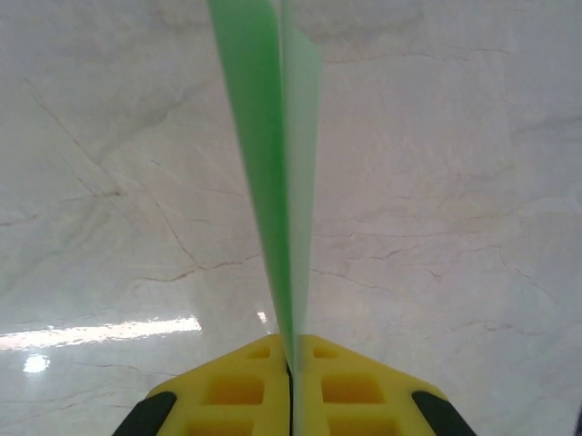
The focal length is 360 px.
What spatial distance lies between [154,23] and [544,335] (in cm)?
41.6

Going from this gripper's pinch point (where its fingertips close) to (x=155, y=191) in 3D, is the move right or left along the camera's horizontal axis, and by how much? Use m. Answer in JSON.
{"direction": "left", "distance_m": 0.067}

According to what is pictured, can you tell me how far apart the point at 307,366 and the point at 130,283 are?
0.459ft

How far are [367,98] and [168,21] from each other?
0.12 metres

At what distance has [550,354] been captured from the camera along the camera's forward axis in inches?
14.09

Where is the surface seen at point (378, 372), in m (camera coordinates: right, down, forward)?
(0.018, 0.030, 0.069)

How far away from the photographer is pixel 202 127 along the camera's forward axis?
18.0 centimetres

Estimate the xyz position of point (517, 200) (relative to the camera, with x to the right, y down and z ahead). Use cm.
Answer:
(18.7, -1.5, 28.6)

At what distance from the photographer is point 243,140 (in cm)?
19.2

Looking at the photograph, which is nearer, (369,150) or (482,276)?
(369,150)

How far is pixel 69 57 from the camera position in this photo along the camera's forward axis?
5.99 inches

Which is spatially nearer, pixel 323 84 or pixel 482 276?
pixel 323 84

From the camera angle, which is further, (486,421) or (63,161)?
(486,421)

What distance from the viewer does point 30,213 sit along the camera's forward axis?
0.522 ft

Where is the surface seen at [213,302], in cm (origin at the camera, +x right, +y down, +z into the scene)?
(-4.2, 4.7, 20.3)

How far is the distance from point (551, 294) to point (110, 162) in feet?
1.27

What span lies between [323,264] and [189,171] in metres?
0.10

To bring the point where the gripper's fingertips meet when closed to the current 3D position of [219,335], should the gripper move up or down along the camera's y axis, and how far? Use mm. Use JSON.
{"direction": "down", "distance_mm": 33}

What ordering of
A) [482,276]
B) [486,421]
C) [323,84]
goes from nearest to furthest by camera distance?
[323,84], [482,276], [486,421]

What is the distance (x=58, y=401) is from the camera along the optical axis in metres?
0.18

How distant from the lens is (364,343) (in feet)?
0.84

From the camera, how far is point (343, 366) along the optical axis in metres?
0.07

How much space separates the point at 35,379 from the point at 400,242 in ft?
0.74

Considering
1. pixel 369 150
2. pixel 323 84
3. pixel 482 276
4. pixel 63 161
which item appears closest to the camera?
pixel 63 161

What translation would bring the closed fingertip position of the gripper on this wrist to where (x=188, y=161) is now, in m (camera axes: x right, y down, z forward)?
(-0.051, -0.065, 0.088)

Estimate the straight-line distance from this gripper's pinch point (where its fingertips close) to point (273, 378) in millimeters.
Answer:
26

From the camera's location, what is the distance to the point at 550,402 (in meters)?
0.38
